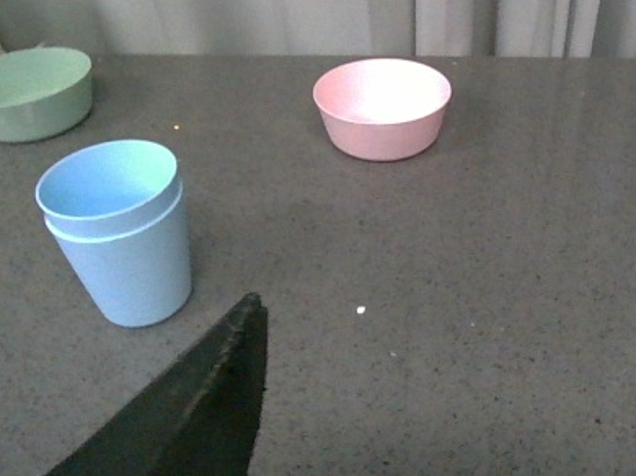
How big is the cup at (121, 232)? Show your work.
Physical span: about 11.7 cm
Endpoints: (96, 145), (148, 325)
Span in pixels = sqrt((148 - 96)^2 + (325 - 145)^2) = 187 px
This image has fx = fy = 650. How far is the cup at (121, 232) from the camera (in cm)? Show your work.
Distance = focal length * physical span / span in pixels = 650 * 11.7 / 187 = 40.7 cm
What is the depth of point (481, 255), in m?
0.458
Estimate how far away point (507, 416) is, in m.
0.348
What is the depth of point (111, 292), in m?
0.383
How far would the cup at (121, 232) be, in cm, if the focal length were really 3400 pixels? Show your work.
Distance = focal length * physical span / span in pixels = 3400 * 11.7 / 187 = 212.7 cm
